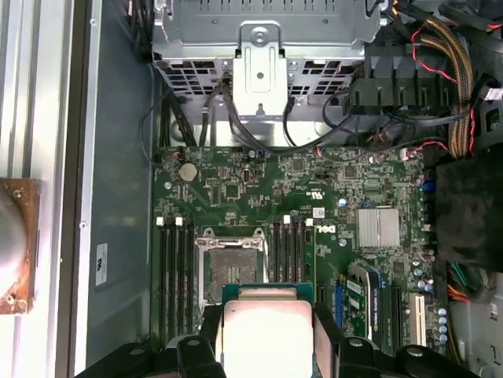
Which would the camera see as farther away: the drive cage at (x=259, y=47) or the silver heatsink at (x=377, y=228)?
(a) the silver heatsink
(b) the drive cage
a

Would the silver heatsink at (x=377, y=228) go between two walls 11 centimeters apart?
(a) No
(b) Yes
b

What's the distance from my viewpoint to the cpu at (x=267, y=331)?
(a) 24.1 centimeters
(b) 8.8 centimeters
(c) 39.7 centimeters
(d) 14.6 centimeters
d

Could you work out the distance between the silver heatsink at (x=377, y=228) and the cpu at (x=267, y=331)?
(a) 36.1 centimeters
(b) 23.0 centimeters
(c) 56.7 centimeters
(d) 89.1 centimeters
b

